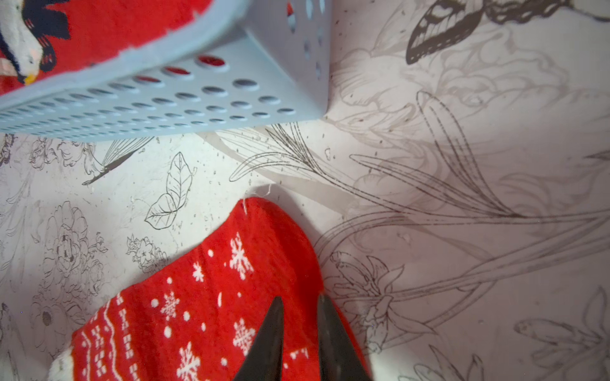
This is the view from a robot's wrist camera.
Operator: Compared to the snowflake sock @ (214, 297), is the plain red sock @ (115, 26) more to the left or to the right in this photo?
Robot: left
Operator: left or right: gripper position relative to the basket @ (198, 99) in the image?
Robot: right
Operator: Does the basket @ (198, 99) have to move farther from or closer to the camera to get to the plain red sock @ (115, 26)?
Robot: farther
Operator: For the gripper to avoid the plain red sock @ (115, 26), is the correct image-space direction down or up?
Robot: down
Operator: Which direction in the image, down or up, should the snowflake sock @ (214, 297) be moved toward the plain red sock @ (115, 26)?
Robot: up
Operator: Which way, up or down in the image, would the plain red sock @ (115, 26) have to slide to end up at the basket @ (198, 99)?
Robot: down
